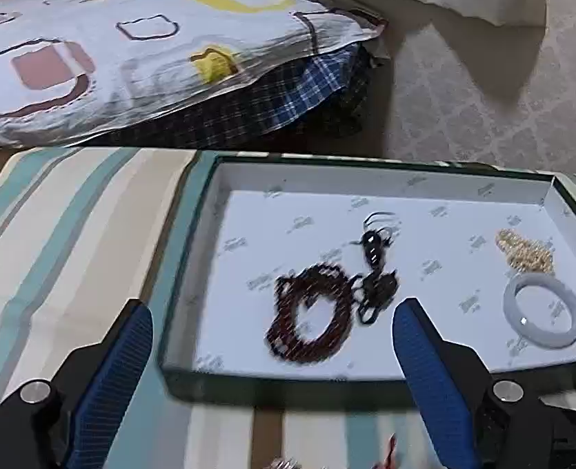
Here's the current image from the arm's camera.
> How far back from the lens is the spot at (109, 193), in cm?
~35.5 centimetres
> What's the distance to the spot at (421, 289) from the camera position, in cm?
~29.1 centimetres
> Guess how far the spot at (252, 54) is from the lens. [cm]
~70.9 centimetres
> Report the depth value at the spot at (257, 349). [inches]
~9.7 inches
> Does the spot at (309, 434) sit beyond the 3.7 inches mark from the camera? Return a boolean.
true
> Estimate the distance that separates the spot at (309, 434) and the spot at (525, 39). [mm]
~836 millimetres
